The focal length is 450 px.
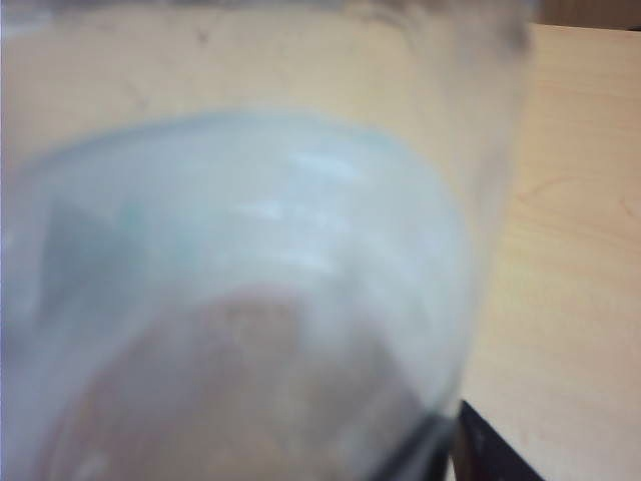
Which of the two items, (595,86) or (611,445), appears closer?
(611,445)

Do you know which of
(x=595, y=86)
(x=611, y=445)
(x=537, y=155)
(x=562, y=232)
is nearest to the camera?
(x=611, y=445)

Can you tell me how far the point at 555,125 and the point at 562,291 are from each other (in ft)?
0.637

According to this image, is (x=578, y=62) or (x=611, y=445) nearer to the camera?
(x=611, y=445)

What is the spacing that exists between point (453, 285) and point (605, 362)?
69 mm

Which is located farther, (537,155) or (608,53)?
(608,53)

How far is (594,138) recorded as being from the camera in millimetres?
339

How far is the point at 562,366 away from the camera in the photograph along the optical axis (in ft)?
0.611

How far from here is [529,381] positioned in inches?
7.16

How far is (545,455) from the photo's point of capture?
0.158 metres

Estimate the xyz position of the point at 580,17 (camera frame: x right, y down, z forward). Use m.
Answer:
(0.597, -0.521, 1.072)

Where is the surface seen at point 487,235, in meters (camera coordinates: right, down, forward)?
(0.090, -0.002, 0.255)

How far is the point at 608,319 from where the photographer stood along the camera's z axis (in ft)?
0.671

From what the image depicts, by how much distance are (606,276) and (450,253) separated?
75 mm

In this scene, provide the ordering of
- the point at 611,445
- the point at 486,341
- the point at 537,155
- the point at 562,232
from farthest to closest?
the point at 537,155, the point at 562,232, the point at 486,341, the point at 611,445

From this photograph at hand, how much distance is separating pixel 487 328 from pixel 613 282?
0.073 m

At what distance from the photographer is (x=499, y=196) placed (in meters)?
0.285

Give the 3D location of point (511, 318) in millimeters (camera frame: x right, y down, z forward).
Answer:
(84, 36, 208)

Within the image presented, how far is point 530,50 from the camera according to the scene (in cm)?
50.8

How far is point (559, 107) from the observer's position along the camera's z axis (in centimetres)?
38.7

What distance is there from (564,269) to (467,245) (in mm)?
48

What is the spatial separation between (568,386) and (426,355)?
0.180 feet

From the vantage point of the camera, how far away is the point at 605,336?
7.75 inches
